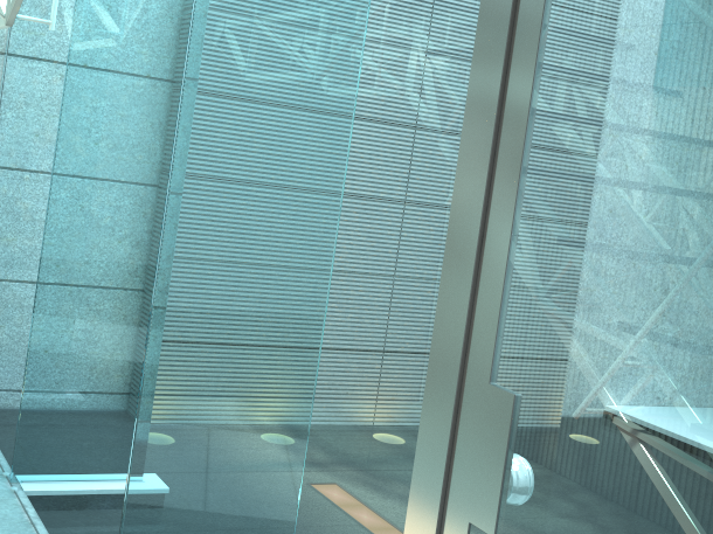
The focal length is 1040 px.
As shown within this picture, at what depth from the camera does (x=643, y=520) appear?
89 cm

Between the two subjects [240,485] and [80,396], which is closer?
[240,485]

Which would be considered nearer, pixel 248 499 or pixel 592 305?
pixel 592 305

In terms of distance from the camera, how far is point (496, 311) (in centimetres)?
107

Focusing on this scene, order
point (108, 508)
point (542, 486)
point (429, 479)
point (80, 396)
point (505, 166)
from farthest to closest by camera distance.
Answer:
point (80, 396) → point (108, 508) → point (429, 479) → point (505, 166) → point (542, 486)

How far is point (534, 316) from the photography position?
3.36 ft

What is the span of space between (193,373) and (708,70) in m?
1.13

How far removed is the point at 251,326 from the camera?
1.59m

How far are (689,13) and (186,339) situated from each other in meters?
1.15

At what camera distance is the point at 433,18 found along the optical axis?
1.22 meters

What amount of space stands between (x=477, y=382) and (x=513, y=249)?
14 cm

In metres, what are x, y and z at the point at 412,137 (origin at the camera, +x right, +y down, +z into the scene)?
(0.07, -0.16, 1.24)

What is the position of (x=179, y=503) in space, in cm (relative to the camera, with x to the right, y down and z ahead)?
(-30, 40, 178)

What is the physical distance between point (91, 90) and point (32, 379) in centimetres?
80

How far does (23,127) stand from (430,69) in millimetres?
2242

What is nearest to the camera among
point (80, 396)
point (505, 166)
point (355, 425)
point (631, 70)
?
point (631, 70)

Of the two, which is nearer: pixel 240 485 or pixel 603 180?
pixel 603 180

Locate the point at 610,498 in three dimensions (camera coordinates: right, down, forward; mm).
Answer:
(217, 196, 926)

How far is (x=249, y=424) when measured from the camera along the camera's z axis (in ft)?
5.14

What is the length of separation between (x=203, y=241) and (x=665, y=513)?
107 centimetres

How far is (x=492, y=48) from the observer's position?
1.10m

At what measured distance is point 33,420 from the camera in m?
2.70

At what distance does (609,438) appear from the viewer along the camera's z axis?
0.93 meters
